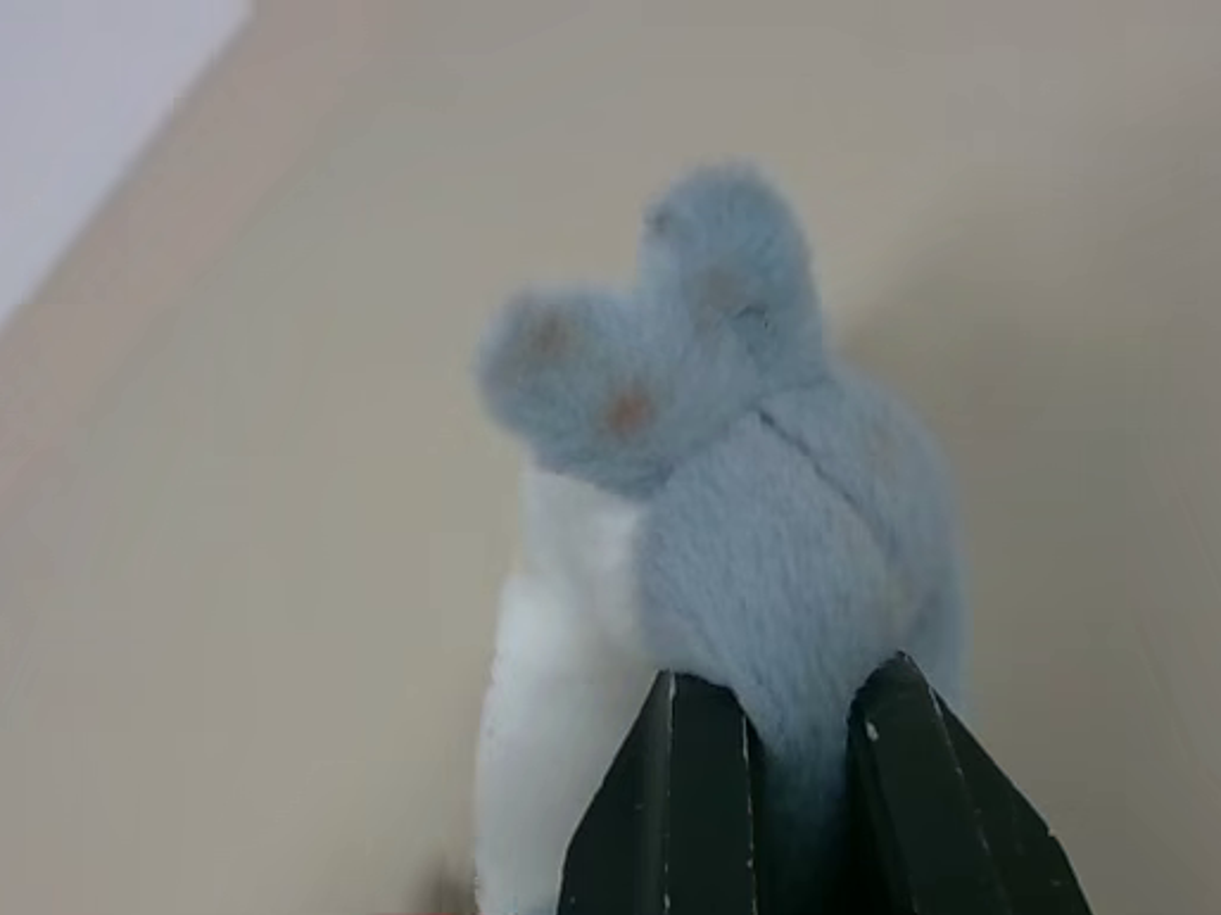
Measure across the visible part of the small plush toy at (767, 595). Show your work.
Actual size ~ 4.8 cm
Endpoints: (504, 595), (960, 595)
Size in the image = 960 - 504 = 456 px
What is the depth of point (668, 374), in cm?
8.3
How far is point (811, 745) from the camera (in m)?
0.075
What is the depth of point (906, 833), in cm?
6.5
